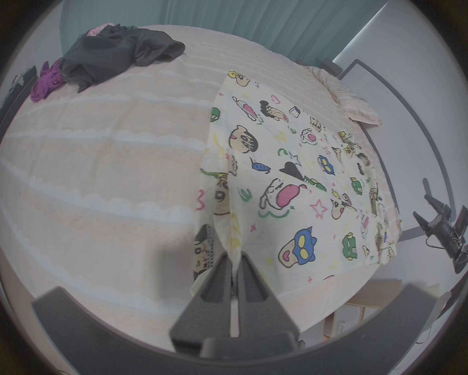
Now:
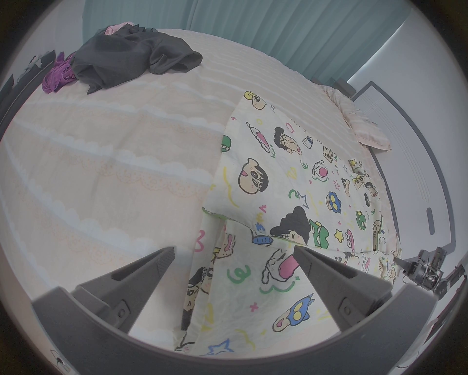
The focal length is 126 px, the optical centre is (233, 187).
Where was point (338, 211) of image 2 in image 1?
[332, 173]
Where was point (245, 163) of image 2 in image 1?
[235, 129]
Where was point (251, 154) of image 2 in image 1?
[239, 122]
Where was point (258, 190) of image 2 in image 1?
[249, 150]
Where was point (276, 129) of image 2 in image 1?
[261, 102]
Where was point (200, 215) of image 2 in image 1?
[198, 177]
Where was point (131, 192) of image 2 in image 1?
[131, 164]
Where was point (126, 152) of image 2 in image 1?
[123, 132]
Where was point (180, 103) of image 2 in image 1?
[169, 87]
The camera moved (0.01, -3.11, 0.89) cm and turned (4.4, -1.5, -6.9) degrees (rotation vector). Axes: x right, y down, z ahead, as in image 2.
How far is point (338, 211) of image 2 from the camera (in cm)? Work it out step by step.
In image 1: (332, 173)
Lens distortion: too large to triangulate
Depth by eye ≈ 18.7 cm
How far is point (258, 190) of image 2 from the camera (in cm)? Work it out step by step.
In image 1: (249, 150)
Lens distortion: small
With the camera's turn undone = (249, 150) rotated by (-4.4, 1.5, 6.9) degrees = (256, 162)
Shift in y = 162 − 190 = -28 px
Pixels from centre = 162 − 187 = -25 px
Depth = (focal length × move down − pixels from centre × move ahead) ÷ shift = (126 × (-3.11) − (-25) × 0.89) ÷ (-28) = (-391.86 − (-22.25)) ÷ (-28) = -369.61 ÷ (-28) = 13.2 cm
